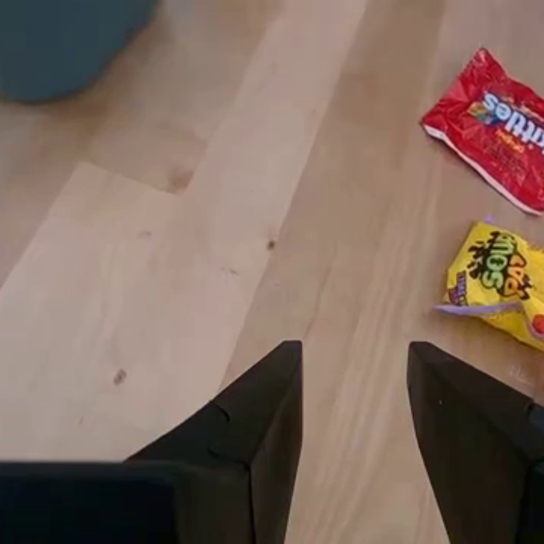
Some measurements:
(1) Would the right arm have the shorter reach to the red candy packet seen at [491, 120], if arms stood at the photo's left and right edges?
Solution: yes
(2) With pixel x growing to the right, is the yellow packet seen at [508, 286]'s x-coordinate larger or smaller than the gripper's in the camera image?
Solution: larger
